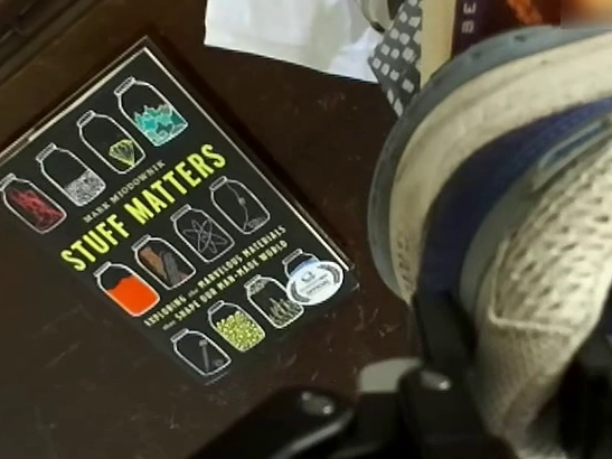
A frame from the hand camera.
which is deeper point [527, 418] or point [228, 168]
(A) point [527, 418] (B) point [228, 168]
(B)
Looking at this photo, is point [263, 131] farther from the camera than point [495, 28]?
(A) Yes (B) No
(A)
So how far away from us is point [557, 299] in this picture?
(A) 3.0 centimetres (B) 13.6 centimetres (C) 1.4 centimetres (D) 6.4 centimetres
(B)
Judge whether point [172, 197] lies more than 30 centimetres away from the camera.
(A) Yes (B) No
(A)
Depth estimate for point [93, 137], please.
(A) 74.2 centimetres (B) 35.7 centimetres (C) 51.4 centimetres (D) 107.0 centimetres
(C)
